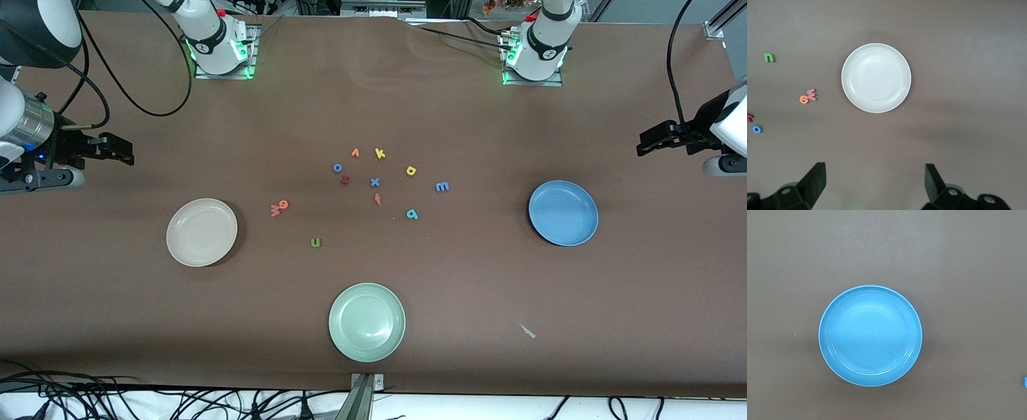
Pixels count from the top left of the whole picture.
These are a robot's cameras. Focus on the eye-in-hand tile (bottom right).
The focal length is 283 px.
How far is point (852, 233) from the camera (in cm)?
52.2
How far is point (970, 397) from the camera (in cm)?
59.0
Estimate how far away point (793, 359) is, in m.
0.57
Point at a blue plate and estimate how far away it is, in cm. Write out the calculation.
Location: (871, 335)
Edges: (821, 352), (919, 319)
Apparent span = sqrt((919 - 821)^2 + (352 - 319)^2) = 103 px
Physical span: about 19.8 cm
Distance from the camera = focal length * physical span / apparent span = 283 * 19.8 / 103 = 54.4 cm
